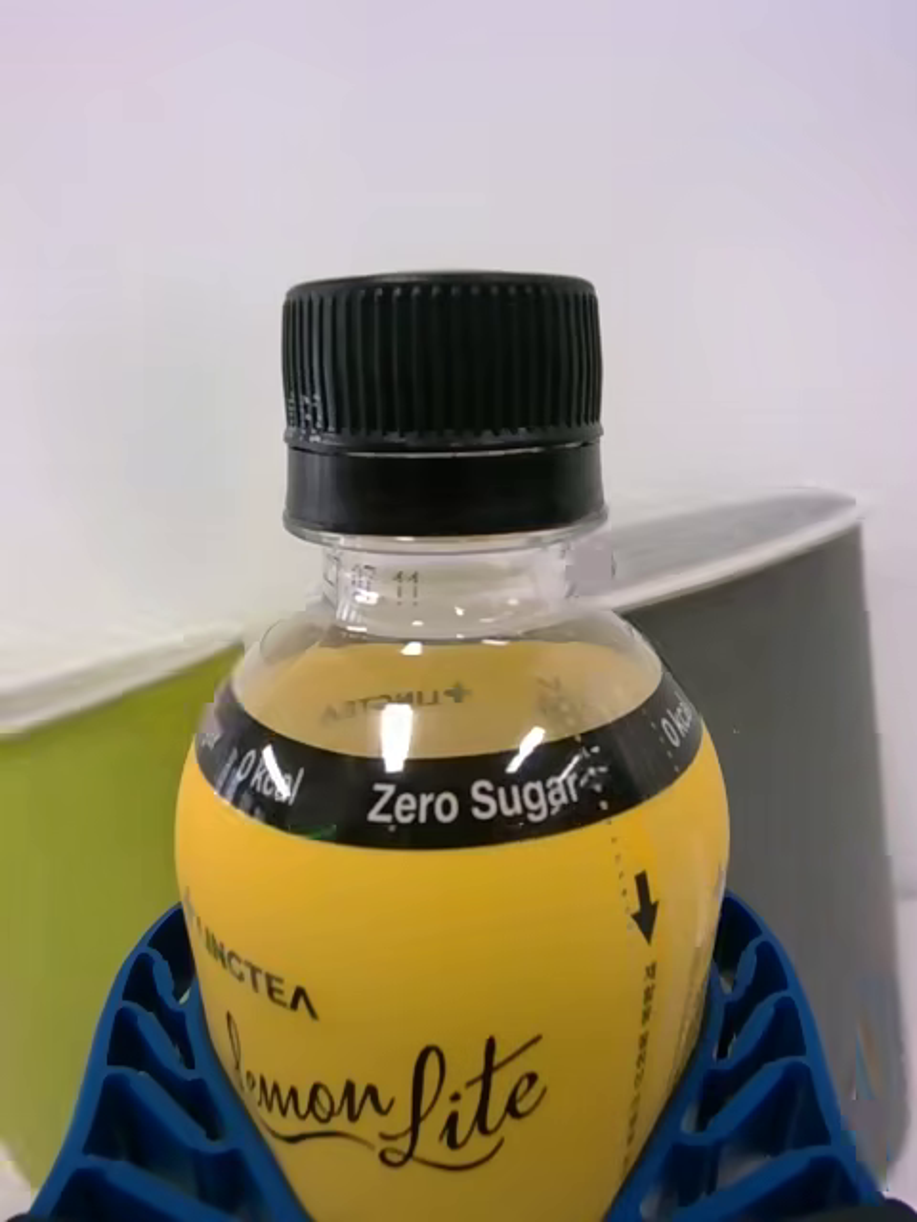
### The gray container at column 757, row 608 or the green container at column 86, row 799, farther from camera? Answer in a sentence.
Of the two, the gray container at column 757, row 608 and the green container at column 86, row 799, the farther is the green container.

